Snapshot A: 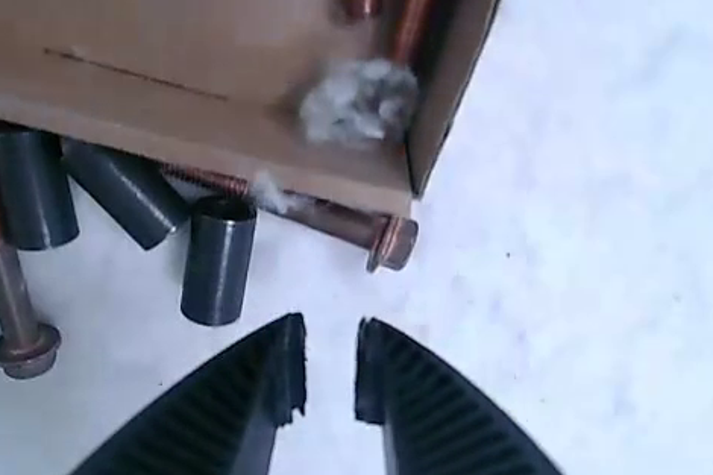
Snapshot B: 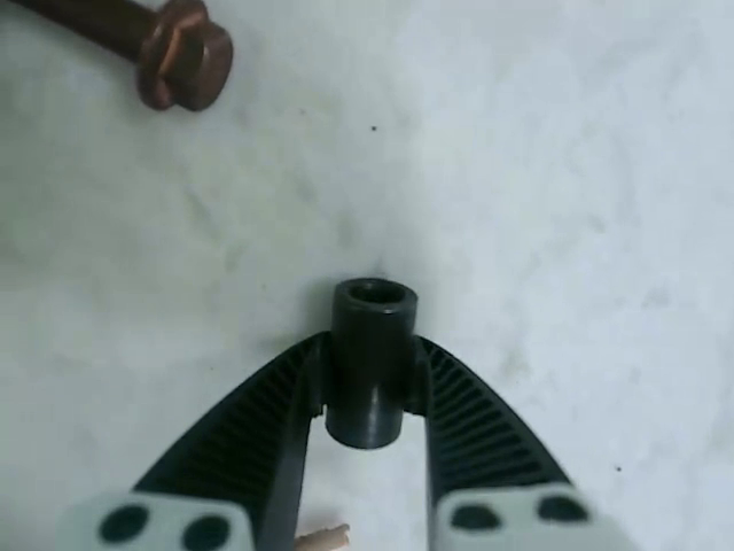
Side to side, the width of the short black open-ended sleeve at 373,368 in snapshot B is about 2 centimetres.
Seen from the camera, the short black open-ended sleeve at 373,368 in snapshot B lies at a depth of 11 centimetres.
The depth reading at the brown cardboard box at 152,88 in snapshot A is 17 centimetres.
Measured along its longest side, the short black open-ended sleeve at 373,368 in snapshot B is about 4 centimetres.
